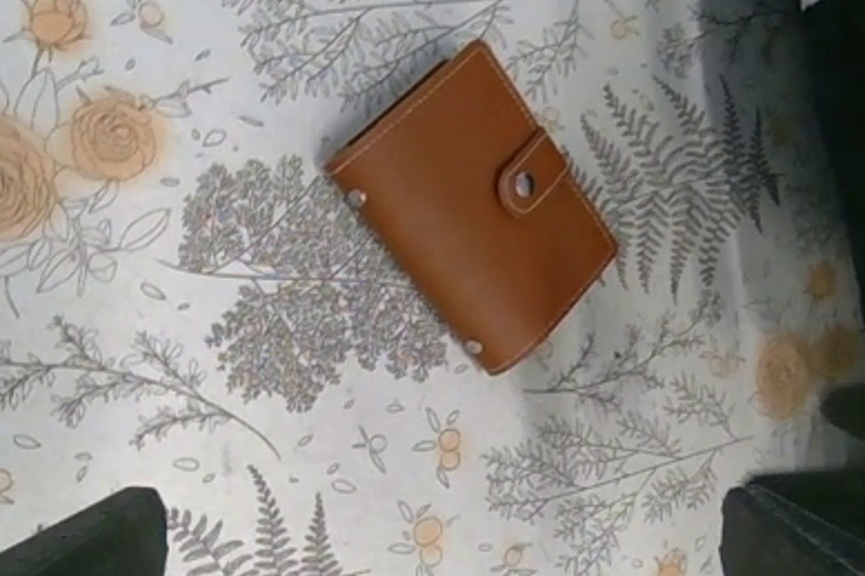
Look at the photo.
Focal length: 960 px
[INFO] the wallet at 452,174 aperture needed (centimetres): 10
